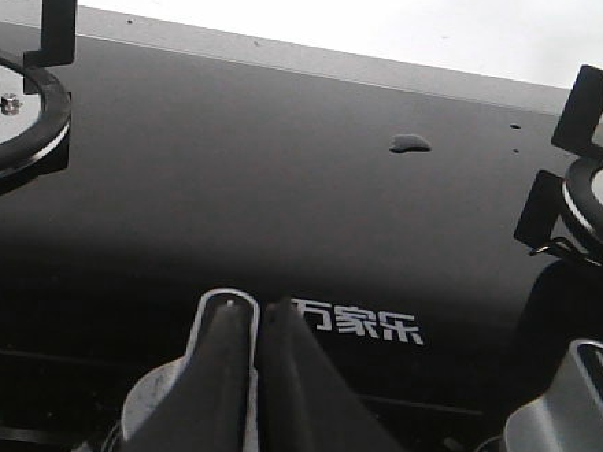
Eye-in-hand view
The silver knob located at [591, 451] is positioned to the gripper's right.
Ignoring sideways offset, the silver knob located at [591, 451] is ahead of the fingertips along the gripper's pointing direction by 2.3 cm.
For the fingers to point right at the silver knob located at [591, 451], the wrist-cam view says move down.
